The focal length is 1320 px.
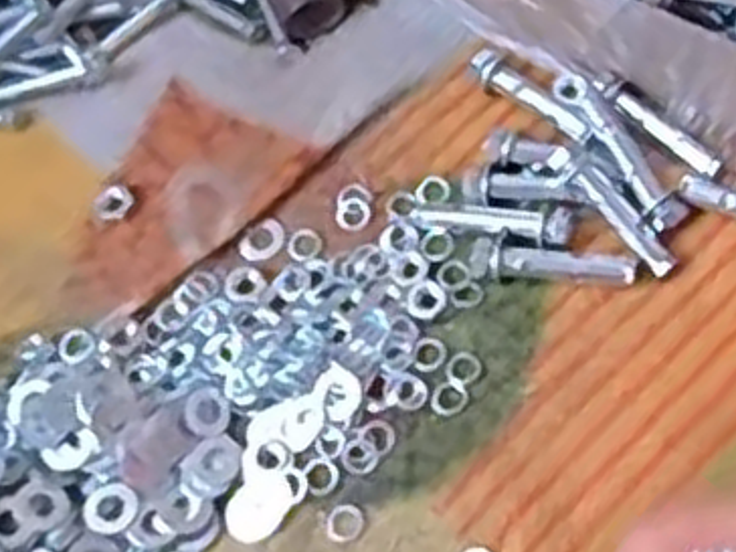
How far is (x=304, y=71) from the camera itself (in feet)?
1.655

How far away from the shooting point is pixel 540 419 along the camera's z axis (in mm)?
440

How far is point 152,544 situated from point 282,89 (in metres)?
0.169

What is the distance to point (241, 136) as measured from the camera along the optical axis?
19.68 inches

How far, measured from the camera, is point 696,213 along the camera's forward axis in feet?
1.483

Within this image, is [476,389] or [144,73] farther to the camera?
[144,73]

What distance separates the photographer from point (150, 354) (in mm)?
474

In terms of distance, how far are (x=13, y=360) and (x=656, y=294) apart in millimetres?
223

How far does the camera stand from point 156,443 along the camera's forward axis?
1.499 ft

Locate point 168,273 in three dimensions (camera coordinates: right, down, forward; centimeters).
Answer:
(-6.9, -0.1, 48.2)

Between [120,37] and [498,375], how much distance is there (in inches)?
7.90

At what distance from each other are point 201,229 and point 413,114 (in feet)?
0.286

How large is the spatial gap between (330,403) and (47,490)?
0.093 metres

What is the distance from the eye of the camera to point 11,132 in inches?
20.55

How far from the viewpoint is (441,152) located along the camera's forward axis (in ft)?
1.585

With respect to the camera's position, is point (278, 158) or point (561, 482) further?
point (278, 158)

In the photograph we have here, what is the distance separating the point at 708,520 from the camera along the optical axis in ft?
0.968

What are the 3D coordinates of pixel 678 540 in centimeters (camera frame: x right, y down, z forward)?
(7.0, 6.0, 29.9)

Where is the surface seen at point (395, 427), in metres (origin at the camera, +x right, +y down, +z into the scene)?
(0.010, 0.050, 0.447)

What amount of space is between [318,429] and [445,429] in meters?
0.042
